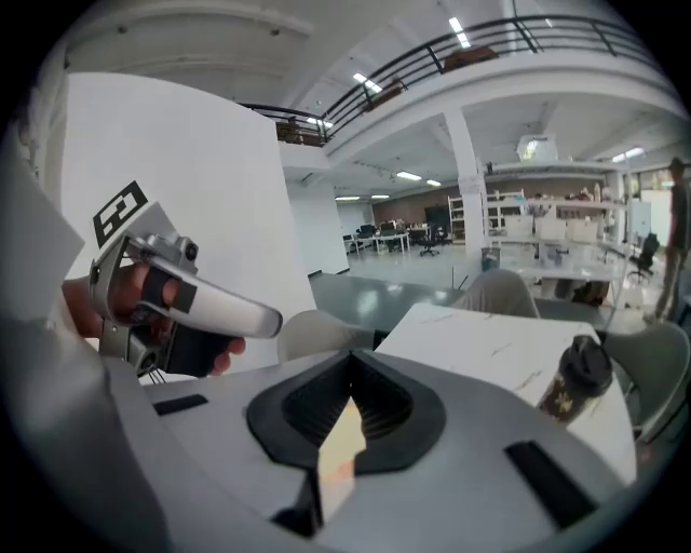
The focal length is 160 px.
<question>Camera distance of pixel (261,194), in m? Reply in plain English.</question>
<answer>Maybe 0.91m.</answer>
<question>If I'm looking through this camera, how far away is pixel (383,320), in m? Reply in plain English.</question>
<answer>About 1.95m.</answer>
<question>how far is it pixel (496,266) to pixel (447,166)
I need it in m. Reply in plain English.</question>
<answer>My estimate is 4.03m.</answer>
<question>Range to pixel (352,140), in m? Reply in plain English.</question>
<answer>Estimated at 2.42m.</answer>
<question>Where along the depth axis is pixel (496,266), counting from the camera, in m? Reply in plain English.</question>
<answer>Estimated at 1.44m.</answer>
<question>From this vantage point, how far off is pixel (360,331), in m? Reply in plain English.</question>
<answer>About 0.74m from the camera.</answer>
